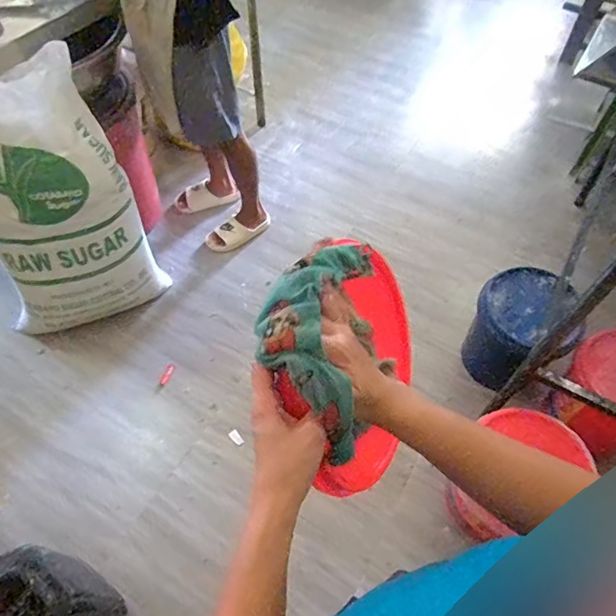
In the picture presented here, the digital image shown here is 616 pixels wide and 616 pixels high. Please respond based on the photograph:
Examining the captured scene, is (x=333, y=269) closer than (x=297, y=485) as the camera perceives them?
No

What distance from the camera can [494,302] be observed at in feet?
4.709

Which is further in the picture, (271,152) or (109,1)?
(271,152)

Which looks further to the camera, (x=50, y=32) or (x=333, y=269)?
(x=50, y=32)

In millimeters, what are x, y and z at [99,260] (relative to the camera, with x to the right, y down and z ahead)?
(-624, -141, 1461)

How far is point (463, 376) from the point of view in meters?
1.595

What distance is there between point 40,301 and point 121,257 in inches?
10.94

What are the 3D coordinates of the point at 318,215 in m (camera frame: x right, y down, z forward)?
(0.044, -0.370, 1.958)

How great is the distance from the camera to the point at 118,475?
4.637 ft

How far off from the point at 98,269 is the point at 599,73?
1998 mm

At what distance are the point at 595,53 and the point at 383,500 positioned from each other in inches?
88.03

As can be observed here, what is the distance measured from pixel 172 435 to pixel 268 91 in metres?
1.931

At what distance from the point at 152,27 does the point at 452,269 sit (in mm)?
1241

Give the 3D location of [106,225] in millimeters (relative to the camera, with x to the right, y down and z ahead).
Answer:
(-577, -237, 1404)

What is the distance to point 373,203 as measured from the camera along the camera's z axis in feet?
6.417

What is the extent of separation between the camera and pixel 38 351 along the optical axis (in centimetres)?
163.7

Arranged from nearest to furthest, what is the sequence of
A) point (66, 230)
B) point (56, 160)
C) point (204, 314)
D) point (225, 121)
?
point (56, 160) → point (66, 230) → point (225, 121) → point (204, 314)

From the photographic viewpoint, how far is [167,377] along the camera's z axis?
1.596m

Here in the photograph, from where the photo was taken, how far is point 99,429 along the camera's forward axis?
1.472 meters

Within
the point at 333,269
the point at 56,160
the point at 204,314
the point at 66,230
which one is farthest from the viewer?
the point at 204,314

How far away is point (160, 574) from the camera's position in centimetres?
129.0

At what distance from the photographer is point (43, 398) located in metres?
1.545

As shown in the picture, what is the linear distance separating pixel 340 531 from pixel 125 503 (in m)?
0.611
